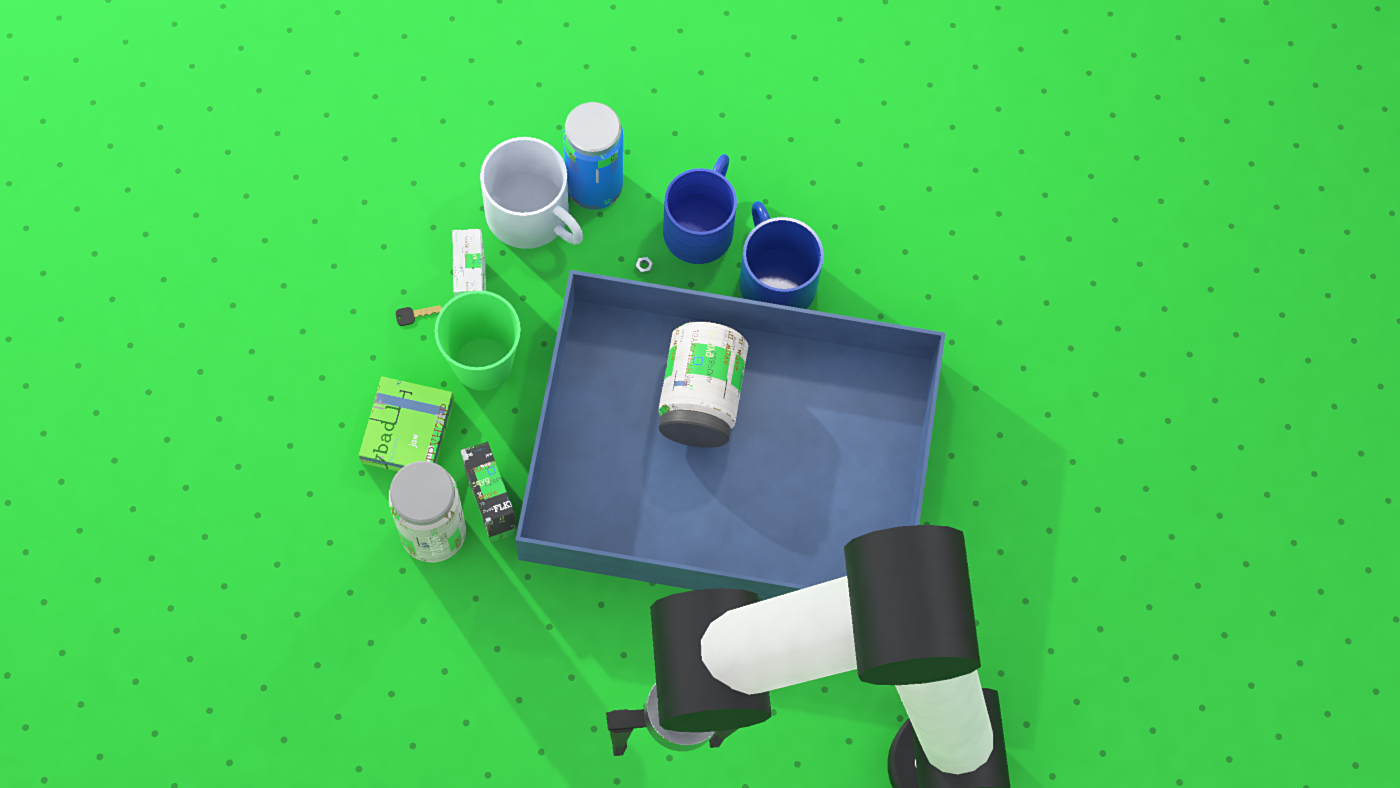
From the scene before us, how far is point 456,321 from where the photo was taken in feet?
7.65

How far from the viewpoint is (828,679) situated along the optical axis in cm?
227.7

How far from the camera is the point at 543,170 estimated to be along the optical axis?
2.44 metres

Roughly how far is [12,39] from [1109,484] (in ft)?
4.30

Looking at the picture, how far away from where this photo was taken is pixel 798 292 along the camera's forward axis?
2344mm

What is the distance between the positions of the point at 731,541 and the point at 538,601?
0.689 ft

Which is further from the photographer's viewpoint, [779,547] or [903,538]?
[779,547]

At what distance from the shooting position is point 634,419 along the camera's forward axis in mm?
2361

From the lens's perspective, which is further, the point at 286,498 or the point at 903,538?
the point at 286,498

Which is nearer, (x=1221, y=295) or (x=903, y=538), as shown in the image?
(x=903, y=538)

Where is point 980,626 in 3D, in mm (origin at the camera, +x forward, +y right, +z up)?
(2301, 290, -241)

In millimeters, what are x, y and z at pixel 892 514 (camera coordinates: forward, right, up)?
(2336, 202, -127)

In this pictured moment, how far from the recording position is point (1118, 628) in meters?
2.31

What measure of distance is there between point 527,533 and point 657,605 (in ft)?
1.92

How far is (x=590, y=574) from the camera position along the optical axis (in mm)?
2305

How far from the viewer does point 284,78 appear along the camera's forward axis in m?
2.49

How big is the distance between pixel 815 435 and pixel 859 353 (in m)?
0.11
